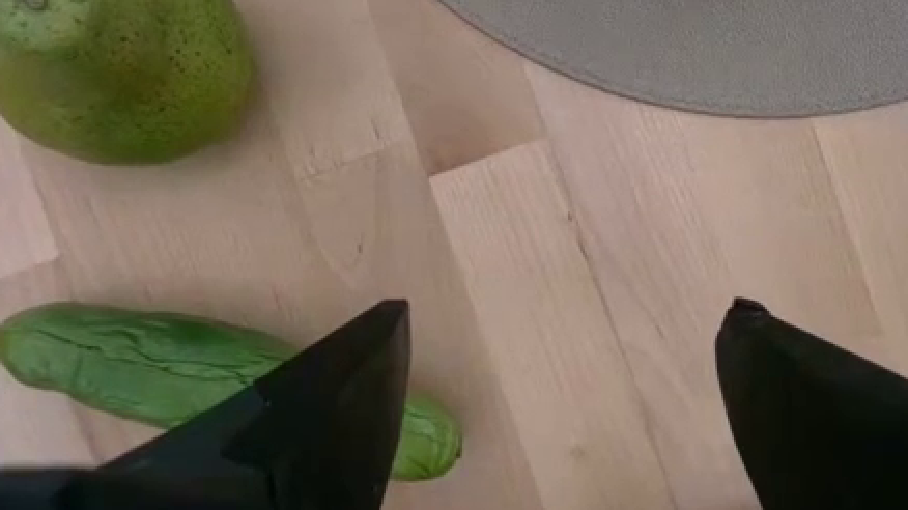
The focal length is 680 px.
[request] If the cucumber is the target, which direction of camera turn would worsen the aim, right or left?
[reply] Right.
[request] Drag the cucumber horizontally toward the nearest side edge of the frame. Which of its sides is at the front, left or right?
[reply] Left.
